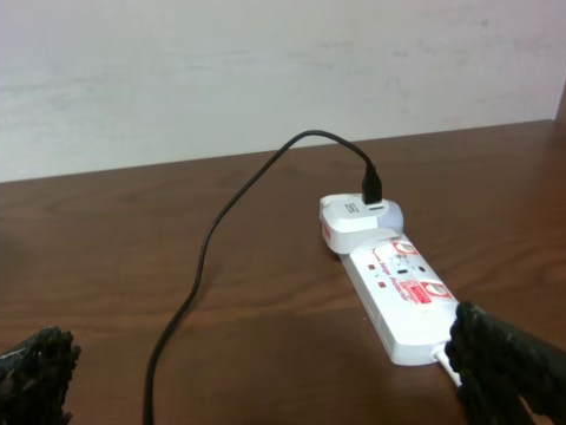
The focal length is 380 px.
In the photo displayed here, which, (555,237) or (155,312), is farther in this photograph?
(555,237)

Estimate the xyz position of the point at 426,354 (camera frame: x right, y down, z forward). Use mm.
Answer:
(97, 97, 271)

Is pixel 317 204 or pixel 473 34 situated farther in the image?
pixel 473 34

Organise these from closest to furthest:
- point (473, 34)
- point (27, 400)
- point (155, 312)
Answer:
1. point (27, 400)
2. point (155, 312)
3. point (473, 34)

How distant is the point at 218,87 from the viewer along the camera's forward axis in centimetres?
55.7

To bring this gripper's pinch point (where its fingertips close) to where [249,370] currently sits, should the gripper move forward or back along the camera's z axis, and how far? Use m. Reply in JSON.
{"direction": "forward", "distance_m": 0.181}

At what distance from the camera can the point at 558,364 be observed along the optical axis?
7.0 cm

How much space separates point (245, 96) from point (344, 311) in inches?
14.64

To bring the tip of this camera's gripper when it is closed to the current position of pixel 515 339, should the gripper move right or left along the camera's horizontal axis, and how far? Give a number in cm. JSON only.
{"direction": "right", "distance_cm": 5.4}

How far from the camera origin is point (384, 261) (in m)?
0.33

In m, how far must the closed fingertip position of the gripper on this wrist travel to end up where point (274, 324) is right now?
0.23

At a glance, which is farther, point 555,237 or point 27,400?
point 555,237

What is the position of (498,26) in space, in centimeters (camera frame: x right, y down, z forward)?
(31.2, -27.2, 58.5)

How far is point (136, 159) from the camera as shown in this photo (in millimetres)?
588

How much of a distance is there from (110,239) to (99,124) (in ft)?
0.72

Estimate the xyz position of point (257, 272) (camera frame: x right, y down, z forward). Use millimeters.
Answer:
(-25, 57, 368)

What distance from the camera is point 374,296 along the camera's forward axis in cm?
30.1

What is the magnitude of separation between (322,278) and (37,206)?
0.41m

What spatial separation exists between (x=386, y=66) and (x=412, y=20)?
6.8 cm

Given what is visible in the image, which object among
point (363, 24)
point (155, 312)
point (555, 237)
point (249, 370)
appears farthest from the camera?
point (363, 24)

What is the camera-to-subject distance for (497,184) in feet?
1.63

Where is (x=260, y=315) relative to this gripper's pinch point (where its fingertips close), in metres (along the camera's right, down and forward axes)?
(-0.011, 0.052, 0.226)

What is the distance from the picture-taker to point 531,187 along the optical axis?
0.49 meters

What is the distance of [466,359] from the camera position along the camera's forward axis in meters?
0.09

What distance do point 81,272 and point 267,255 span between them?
19.1 cm

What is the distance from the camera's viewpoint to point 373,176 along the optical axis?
1.138 feet

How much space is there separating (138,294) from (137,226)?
12.3cm
